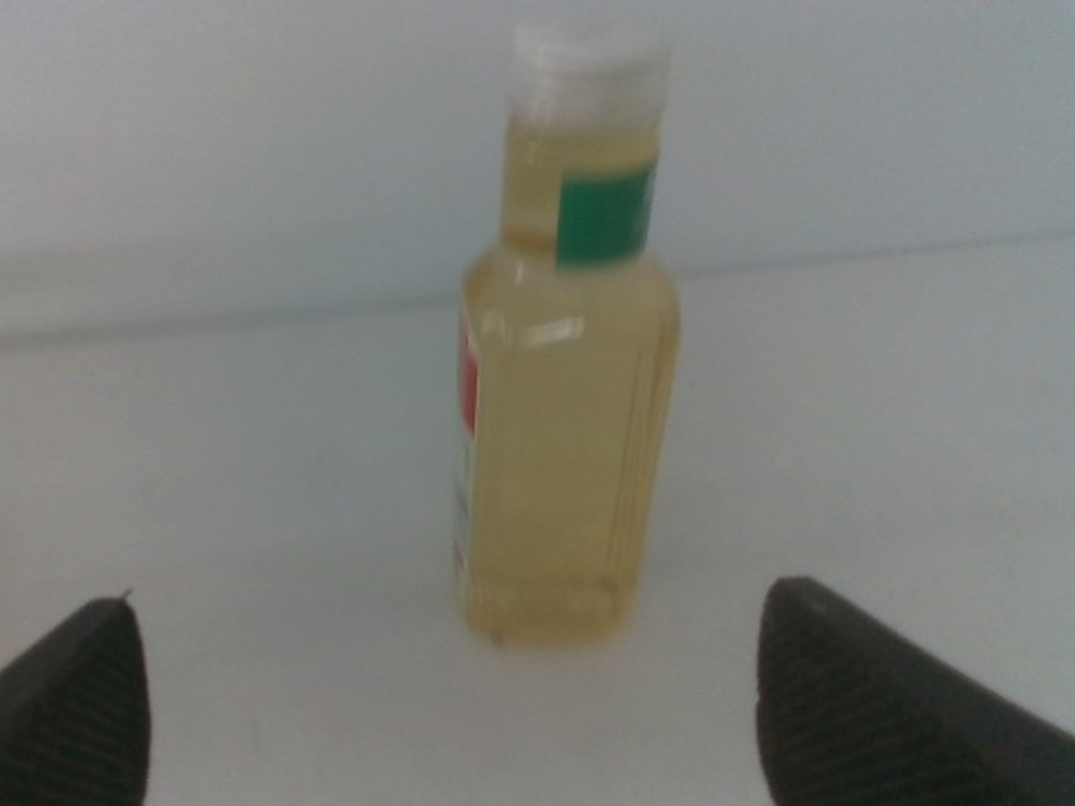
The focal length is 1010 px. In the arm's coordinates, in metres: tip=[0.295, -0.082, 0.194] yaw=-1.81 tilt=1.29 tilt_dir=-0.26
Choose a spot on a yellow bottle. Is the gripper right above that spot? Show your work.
Yellow bottle: at (565, 426)
Spot straight below the gripper: below the picture
Offset right in the picture ≈ 0.045 m
Offset up in the picture ≈ 0.158 m
Picture right, in the arm's axes = (cos(yaw), sin(yaw)) = (cos(-1.81), sin(-1.81)) = (-0.237, -0.972)
Picture up, in the arm's axes = (-sin(yaw), cos(yaw)) = (0.972, -0.237)
Move = offset right * picture right + offset up * picture up = 0.045 * (-0.237, -0.972) + 0.158 * (0.972, -0.237) = (0.143, -0.081) m
New position = tip + move = (0.295, -0.082) + (0.143, -0.081) = (0.438, -0.163) m
Length of the move = sqrt(0.143^2 + (-0.081)^2) = 0.164 m
Lined up (within 0.02 m)? 0.164 >= 0.02, so no
